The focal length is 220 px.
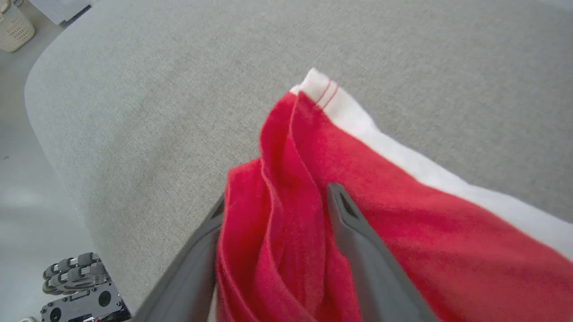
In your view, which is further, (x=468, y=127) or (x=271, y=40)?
(x=271, y=40)

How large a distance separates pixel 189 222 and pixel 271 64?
0.451 feet

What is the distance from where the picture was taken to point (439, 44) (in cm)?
17.8

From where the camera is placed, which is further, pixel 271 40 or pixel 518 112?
pixel 271 40

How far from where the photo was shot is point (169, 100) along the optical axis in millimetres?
189

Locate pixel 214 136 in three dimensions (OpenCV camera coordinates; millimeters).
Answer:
(-55, -31, 168)

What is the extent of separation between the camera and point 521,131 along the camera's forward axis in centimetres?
13.5

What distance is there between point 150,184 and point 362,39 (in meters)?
0.21

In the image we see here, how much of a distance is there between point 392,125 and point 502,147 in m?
0.07

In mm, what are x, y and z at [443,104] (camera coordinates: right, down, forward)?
(112, -52, 155)

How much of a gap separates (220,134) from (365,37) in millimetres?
145

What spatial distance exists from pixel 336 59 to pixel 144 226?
195 mm

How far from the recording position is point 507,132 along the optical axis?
0.14 metres

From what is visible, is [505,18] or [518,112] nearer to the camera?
[518,112]

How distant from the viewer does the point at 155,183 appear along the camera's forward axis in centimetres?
16.5

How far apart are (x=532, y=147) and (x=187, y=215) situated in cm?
22.2

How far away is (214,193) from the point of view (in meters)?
0.15

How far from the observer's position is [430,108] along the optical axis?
156 millimetres

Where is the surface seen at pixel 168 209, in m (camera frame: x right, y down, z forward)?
(-0.082, 0.022, 0.155)

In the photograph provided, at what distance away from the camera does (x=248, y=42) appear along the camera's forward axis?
190mm

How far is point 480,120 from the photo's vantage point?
144 mm
